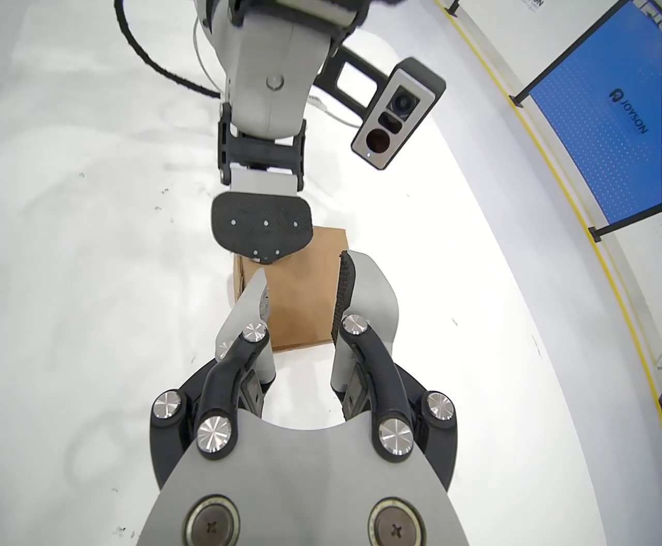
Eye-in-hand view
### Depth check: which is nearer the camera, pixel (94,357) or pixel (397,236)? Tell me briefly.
Pixel (94,357) is closer to the camera.

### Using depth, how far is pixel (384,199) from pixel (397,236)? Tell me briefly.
2.2 inches or so.

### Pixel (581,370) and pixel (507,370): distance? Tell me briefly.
65.2 inches or so.

